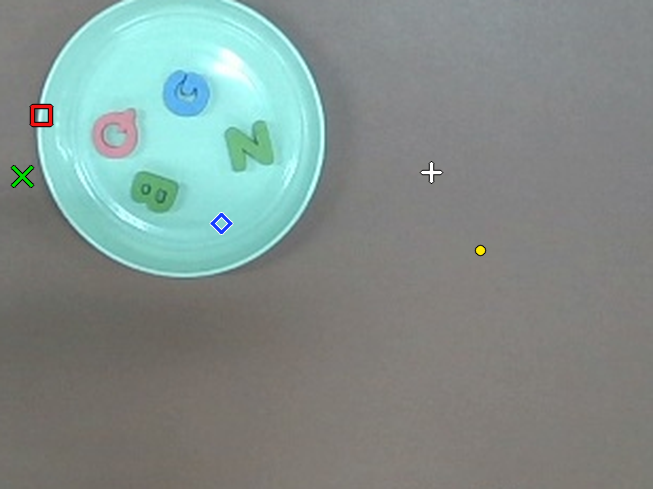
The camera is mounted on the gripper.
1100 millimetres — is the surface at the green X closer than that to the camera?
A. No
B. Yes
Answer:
B.
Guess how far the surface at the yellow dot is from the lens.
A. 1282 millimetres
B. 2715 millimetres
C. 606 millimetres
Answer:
C.
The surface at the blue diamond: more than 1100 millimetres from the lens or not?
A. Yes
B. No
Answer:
B.
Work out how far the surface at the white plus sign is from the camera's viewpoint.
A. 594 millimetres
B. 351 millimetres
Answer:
A.
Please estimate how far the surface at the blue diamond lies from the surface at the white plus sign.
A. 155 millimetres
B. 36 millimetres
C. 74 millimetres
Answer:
A.
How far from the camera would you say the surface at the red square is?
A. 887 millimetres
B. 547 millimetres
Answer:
B.
